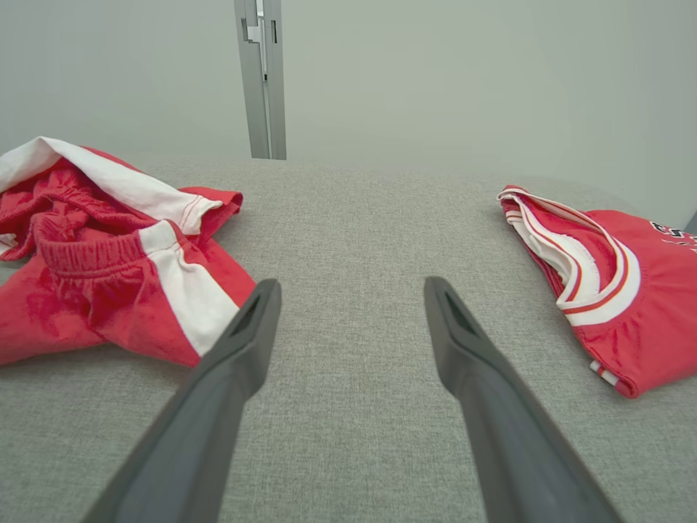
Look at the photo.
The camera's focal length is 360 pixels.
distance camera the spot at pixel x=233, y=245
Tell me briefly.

From where the picture was taken, the spot at pixel x=233, y=245 is about 27.9 centimeters away.

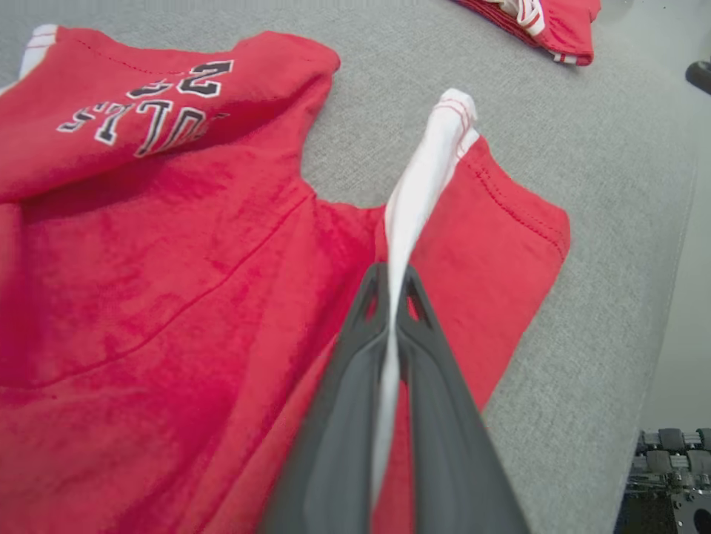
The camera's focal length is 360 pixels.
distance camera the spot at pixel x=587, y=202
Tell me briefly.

From where the picture was taken, the spot at pixel x=587, y=202 is about 20.1 centimeters away.

